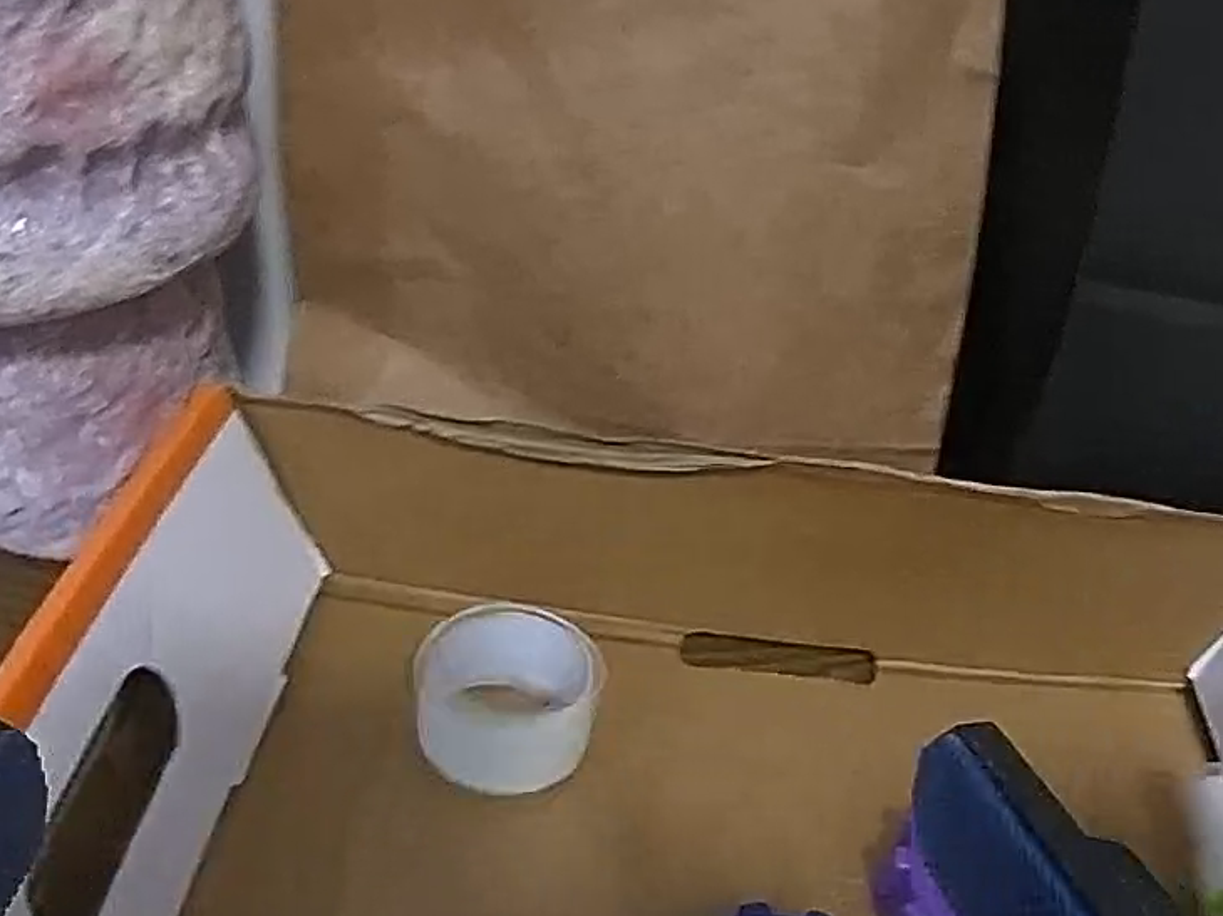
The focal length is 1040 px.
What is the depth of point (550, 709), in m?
0.250
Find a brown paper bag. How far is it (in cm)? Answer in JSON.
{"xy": [635, 34], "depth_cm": 24.7}
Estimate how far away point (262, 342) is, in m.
0.366
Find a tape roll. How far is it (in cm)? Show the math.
Position in the image: (510, 699)
Edges: (508, 605), (508, 797)
Size in pixels = 797 − 605 = 192 px
Physical size ≈ 4.8 cm
Depth = focal length × physical size / size in pixels = 1040 × 4.8 / 192 = 26.0 cm
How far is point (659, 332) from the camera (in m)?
0.279
